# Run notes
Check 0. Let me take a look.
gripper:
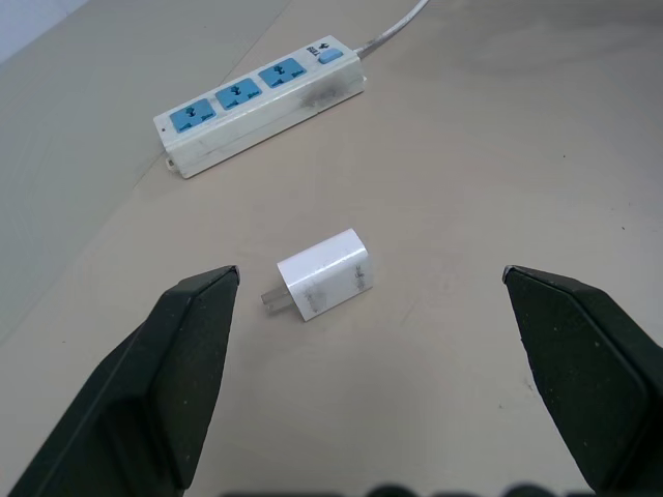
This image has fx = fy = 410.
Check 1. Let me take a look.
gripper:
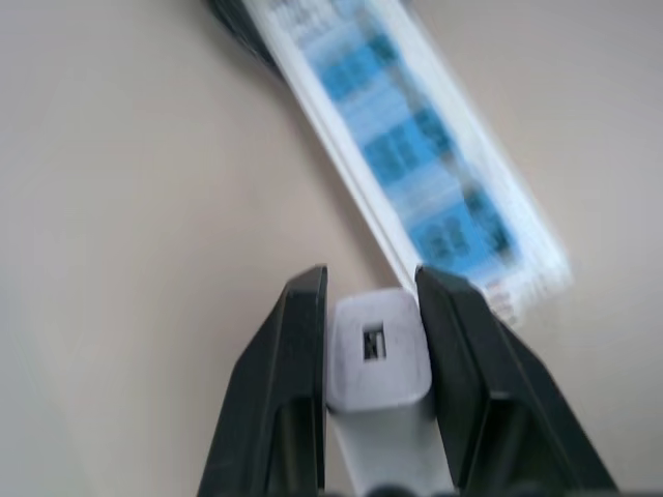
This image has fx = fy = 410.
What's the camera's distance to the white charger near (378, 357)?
83 mm

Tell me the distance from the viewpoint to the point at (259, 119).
203 mm

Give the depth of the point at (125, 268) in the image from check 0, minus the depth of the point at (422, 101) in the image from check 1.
128 mm

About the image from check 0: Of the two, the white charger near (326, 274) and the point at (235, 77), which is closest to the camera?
the white charger near (326, 274)

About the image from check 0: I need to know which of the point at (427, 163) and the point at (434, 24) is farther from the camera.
the point at (434, 24)

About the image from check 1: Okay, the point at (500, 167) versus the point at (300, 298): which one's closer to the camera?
the point at (300, 298)

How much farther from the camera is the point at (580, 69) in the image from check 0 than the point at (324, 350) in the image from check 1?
236 mm

